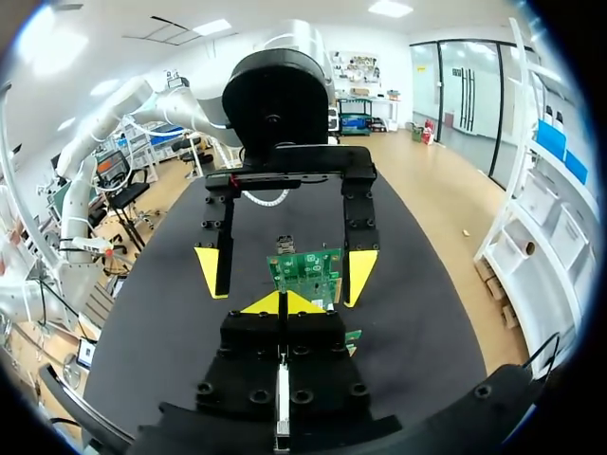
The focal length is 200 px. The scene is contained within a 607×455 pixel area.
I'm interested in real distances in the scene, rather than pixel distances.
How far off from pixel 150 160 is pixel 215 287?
14.260 feet

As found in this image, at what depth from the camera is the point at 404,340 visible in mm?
205

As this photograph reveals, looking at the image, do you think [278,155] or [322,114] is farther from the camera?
[278,155]

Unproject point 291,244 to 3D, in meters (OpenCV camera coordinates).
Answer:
(0.000, 0.020, 0.171)

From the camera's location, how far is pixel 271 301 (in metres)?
0.10

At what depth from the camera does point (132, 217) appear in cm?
192.1

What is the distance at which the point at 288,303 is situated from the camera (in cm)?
9.4

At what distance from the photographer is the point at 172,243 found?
0.44 meters

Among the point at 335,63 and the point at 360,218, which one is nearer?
the point at 360,218

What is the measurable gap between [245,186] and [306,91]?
0.321 ft

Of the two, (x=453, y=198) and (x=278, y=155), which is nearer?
(x=278, y=155)

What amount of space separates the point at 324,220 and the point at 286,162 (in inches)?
11.73

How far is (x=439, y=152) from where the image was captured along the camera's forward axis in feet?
8.77

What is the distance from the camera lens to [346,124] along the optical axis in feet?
11.31

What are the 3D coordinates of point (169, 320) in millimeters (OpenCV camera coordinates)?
(-211, 174, 269)

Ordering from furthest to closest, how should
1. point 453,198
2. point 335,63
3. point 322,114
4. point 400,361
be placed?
1. point 335,63
2. point 453,198
3. point 400,361
4. point 322,114

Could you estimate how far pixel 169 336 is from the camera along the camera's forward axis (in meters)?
0.24

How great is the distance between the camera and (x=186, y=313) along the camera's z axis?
28.2 centimetres

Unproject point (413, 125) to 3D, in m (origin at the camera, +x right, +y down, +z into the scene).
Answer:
(2.421, -1.882, 3.081)

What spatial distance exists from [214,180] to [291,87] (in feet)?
0.32

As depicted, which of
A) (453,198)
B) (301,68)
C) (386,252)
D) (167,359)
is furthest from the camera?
(453,198)

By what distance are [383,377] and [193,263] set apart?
0.39 metres

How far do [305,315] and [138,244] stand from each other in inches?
79.27
